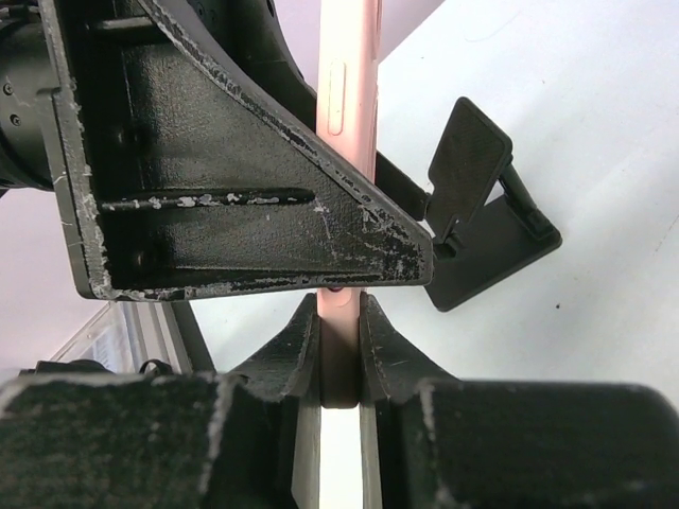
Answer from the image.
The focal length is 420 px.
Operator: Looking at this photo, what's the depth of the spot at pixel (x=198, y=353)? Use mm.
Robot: Approximately 496 mm
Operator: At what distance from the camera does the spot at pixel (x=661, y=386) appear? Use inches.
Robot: Approximately 9.8 in
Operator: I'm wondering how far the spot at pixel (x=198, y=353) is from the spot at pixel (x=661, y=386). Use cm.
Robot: Approximately 44.4 cm
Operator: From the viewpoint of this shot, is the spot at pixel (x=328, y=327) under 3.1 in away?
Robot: Nope
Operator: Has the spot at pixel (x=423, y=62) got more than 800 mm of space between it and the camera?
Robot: Nope
